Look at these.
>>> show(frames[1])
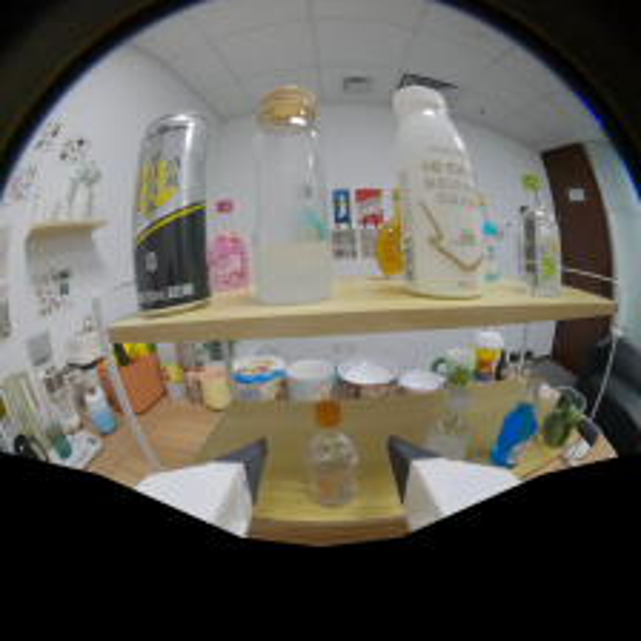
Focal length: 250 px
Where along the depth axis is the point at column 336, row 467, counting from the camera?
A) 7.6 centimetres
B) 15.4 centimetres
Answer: B
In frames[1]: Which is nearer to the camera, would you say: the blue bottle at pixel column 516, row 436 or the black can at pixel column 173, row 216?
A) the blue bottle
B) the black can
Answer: B
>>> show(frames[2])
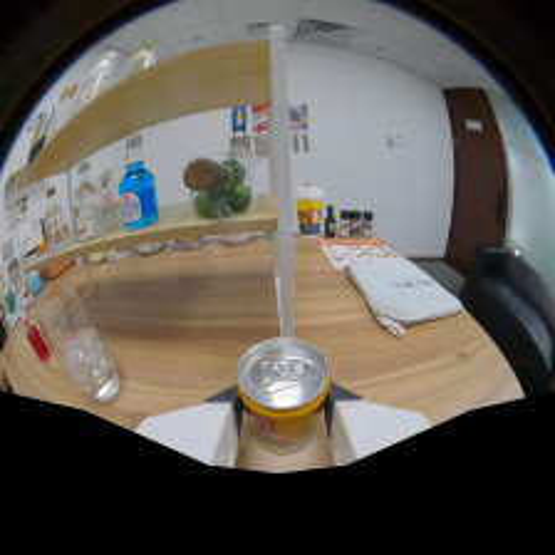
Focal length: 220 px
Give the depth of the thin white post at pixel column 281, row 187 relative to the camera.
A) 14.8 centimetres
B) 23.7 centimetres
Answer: A
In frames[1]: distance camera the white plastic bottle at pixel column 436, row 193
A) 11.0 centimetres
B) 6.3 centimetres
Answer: A
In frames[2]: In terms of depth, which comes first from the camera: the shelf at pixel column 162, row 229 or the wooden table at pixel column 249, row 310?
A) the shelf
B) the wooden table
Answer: A
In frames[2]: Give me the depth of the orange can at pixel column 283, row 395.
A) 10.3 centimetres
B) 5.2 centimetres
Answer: A
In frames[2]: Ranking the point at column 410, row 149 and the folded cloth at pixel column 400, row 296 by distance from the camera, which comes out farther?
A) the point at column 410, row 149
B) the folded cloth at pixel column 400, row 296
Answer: A
